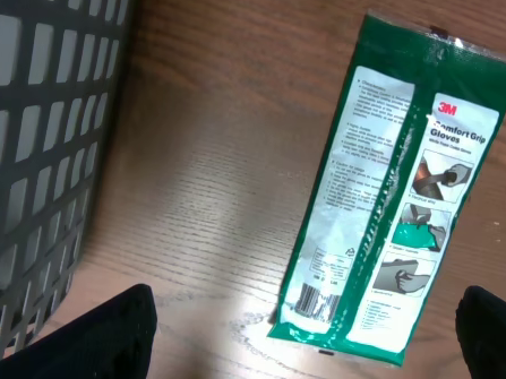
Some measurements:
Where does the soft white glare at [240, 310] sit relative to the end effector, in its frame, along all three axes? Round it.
Left: 6 cm, then down: 20 cm, then forward: 19 cm.
